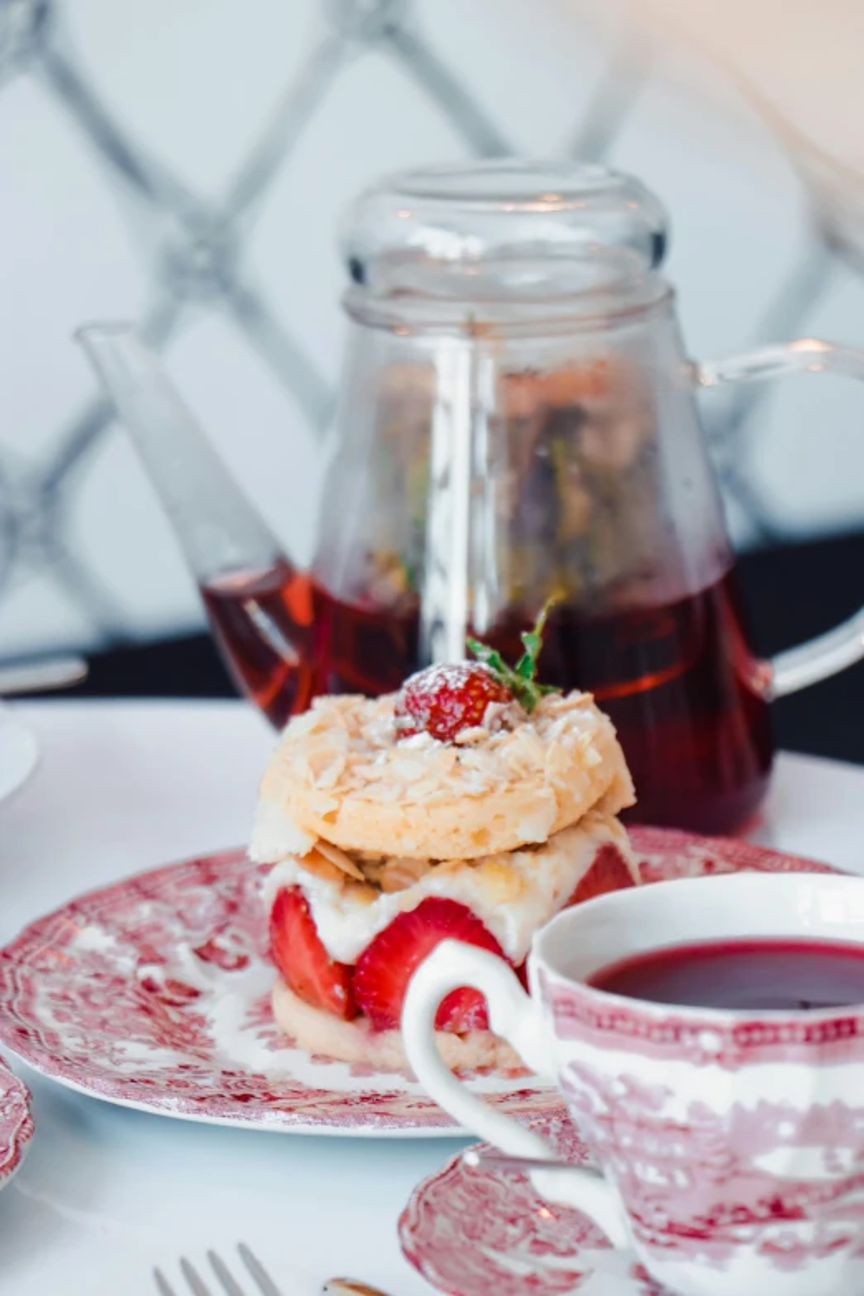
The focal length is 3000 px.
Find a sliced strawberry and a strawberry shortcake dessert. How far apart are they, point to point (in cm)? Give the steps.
Sliced strawberry: at (408, 957), depth ≈ 64.4 cm
Strawberry shortcake dessert: at (429, 846), depth ≈ 63.9 cm
Offset across the image ≈ 2.5 cm
Depth offset = 64.4 − 63.9 = 0.5 cm
Straight-line distance = √(offset across the image² + depth offset²) = √(2.5² + 0.5²) = 2.5 cm
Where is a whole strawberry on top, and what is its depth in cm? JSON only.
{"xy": [470, 689], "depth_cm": 65.4}
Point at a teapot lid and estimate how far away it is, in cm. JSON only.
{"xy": [504, 234], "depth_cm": 75.5}
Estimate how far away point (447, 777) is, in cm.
64.2
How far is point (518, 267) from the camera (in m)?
0.76
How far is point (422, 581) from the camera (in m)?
0.75
